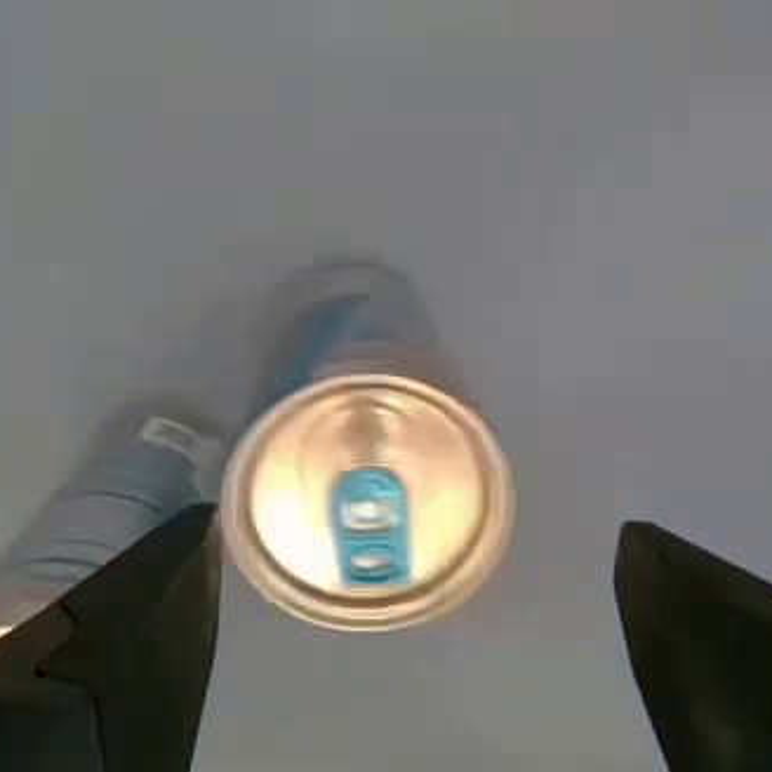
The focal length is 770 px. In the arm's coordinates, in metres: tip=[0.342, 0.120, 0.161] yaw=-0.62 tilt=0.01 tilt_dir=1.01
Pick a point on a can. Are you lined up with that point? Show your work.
Can: at (368, 478)
Where the gripper would land: (410, 450)
Error right in the image: about -0.007 m
Error up in the image: about -0.005 m
Image right, in the arm's axes = (cos(yaw), sin(yaw)) = (cos(-0.62), sin(-0.62)) = (0.814, -0.581)
Image up, in the arm's axes = (-sin(yaw), cos(yaw)) = (0.581, 0.814)
Move = error right * image right + error up * image up = -0.007 * (0.814, -0.581) + (-0.005) * (0.581, 0.814) = (-0.009, 0.000) m
Target = tip + move = (0.342, 0.120) + (-0.009, 0.000) = (0.333, 0.120) m
Length of the move = sqrt((-0.009)^2 + 0.000^2) = 0.009 m
Lined up (within 0.02 m)? 0.009 < 0.02, so yes
